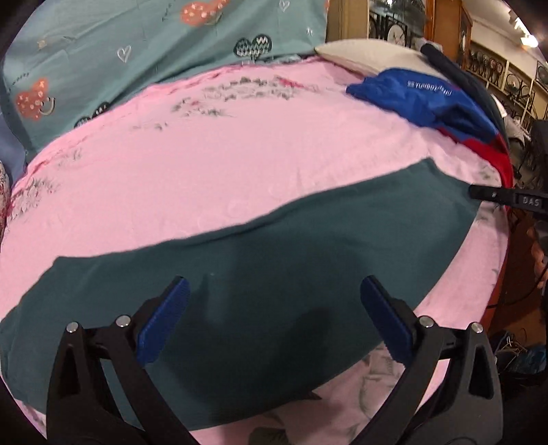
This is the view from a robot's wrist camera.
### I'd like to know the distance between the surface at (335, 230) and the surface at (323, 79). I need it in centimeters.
60.7 centimetres

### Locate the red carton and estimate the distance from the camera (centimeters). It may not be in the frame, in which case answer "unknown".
unknown

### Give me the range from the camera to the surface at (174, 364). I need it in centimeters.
10.1 centimetres

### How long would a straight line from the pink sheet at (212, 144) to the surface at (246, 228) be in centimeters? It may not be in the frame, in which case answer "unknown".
16.9 centimetres

